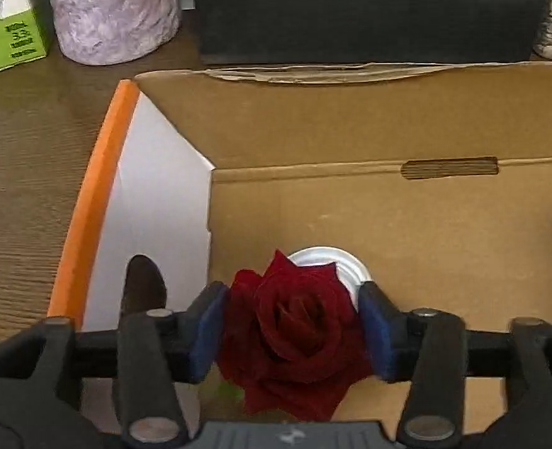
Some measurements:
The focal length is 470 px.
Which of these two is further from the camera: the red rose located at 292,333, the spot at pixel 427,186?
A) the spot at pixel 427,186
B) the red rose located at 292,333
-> A
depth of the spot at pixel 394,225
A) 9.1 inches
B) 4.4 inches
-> A
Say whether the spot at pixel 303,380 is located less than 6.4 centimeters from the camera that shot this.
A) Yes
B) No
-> B
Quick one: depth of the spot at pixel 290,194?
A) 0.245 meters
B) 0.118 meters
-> A
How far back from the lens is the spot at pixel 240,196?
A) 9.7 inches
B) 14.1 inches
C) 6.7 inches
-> A
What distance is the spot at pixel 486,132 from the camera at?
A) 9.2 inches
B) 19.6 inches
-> A
